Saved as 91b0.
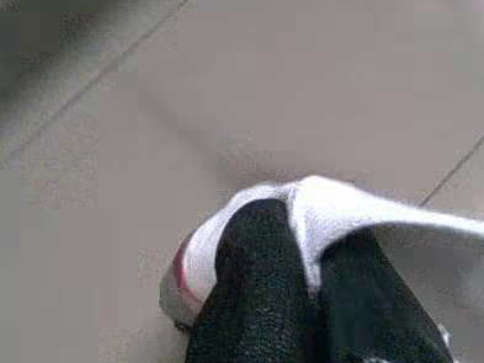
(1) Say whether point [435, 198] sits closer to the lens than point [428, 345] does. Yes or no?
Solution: no
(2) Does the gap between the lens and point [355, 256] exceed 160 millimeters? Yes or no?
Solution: no
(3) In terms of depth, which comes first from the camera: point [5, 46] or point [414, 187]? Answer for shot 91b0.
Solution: point [414, 187]
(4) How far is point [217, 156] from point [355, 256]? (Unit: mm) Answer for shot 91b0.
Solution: roughly 708 millimeters
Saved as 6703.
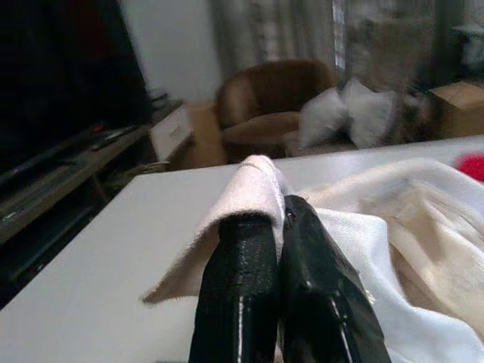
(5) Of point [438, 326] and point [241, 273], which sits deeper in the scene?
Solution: point [438, 326]
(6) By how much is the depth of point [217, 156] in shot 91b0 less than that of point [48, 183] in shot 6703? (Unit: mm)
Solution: 197 millimeters
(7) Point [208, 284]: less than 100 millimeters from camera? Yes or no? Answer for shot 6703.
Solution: yes
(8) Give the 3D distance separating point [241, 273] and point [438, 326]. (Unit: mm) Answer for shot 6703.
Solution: roughly 73 millimeters
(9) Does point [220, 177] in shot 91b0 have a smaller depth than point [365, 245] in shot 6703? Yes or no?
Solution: no
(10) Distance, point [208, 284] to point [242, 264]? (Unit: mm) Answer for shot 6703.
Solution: roughly 8 millimeters
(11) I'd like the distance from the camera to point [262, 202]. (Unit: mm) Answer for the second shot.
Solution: roughly 74 millimeters
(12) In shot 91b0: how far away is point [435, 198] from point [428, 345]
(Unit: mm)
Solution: roughly 673 millimeters
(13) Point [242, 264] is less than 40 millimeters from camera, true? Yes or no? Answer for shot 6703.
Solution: no
